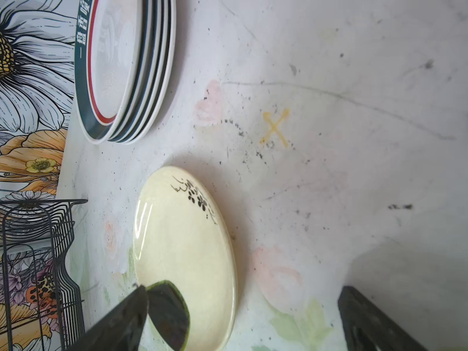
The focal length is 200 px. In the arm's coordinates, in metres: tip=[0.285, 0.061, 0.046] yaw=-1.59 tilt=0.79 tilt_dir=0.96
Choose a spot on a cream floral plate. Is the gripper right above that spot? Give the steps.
Cream floral plate: at (181, 249)
Going straight down, the gripper lands at: (280, 268)
Error right in the picture ≈ -0.103 m
Error up in the picture ≈ -0.011 m, ignoring height (the point only appears above the landing spot because of the viewpoint)
Picture right, in the arm's axes = (cos(yaw), sin(yaw)) = (cos(-1.59), sin(-1.59)) = (-0.019, -1.000)
Picture up, in the arm's axes = (-sin(yaw), cos(yaw)) = (1.000, -0.019)
Move = error right · picture right + error up · picture up = -0.103 · (-0.019, -1.000) + (-0.011) · (1.000, -0.019) = (-0.009, 0.103) m
Goal = tip + move = (0.285, 0.061) + (-0.009, 0.103) = (0.276, 0.164) m
Length of the move = √((-0.009)² + 0.103²) = 0.103 m
Lined up (within 0.02 m)? 0.103 ≥ 0.02, so no
